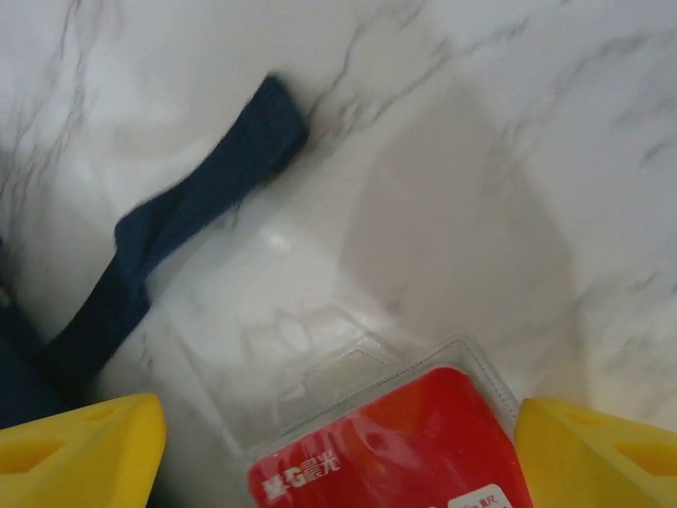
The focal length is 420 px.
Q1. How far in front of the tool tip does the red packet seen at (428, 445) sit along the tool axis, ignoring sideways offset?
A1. 0.7cm

